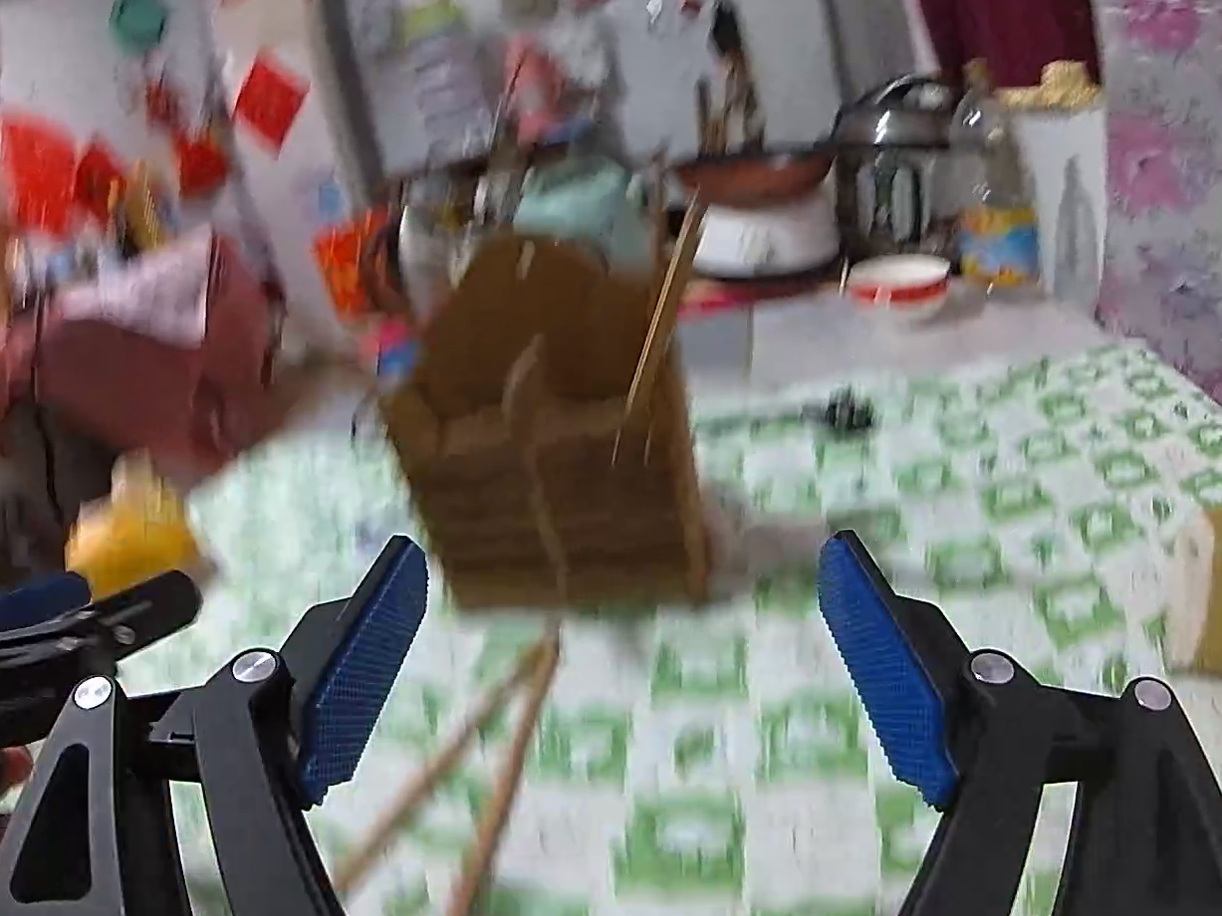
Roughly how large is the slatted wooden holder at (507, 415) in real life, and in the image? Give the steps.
Actual size ≈ 19.4 cm
Edges: (507, 235), (564, 606)
Size in the image = sqrt((564 - 507)^2 + (606 - 235)^2) = 375 px
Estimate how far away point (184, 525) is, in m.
0.37
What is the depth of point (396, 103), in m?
2.31
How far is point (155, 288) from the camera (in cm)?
135.0
